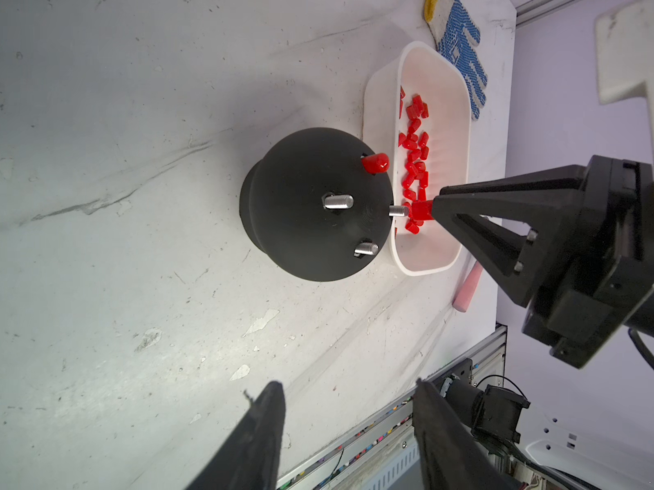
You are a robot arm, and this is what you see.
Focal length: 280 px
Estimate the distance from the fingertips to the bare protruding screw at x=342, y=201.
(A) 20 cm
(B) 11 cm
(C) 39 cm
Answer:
B
